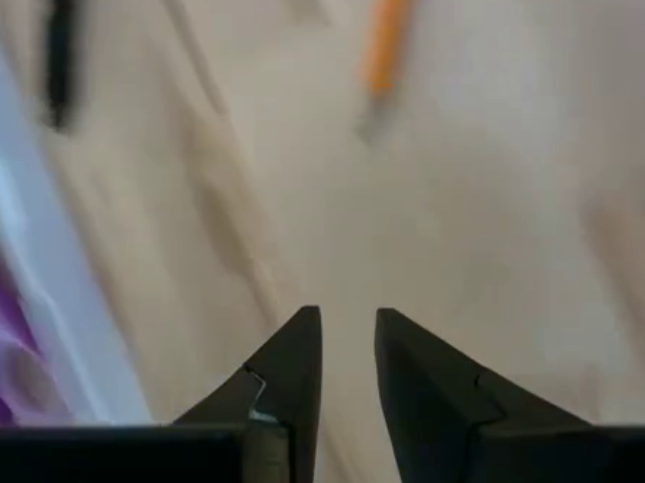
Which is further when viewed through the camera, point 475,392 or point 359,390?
point 359,390

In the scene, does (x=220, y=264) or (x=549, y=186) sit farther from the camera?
(x=220, y=264)

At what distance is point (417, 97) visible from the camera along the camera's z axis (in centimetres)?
14.6

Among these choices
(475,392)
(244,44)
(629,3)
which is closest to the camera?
(475,392)

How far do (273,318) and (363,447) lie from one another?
5.6 centimetres

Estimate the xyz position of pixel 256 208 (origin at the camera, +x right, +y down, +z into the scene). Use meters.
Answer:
(-0.023, -0.012, 0.163)

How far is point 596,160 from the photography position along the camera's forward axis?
13.8 cm

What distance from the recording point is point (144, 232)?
6.86 inches

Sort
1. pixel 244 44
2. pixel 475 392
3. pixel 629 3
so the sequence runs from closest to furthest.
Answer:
pixel 475 392
pixel 629 3
pixel 244 44

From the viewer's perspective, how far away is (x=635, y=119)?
0.441ft

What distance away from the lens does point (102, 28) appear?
16.5cm

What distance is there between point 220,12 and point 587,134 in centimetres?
12.1

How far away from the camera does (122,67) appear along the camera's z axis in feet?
0.544

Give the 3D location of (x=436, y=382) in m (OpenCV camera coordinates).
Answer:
(0.017, 0.021, 0.070)

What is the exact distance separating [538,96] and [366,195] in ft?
0.189

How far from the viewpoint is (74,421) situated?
193 mm

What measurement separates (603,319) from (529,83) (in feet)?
0.243

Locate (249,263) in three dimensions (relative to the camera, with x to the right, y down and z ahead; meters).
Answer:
(-0.026, 0.008, 0.167)

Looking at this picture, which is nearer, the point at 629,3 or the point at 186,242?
the point at 629,3

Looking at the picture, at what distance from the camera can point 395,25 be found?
5.60 inches

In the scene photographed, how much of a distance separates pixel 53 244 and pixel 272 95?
108mm

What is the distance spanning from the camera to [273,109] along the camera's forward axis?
156mm
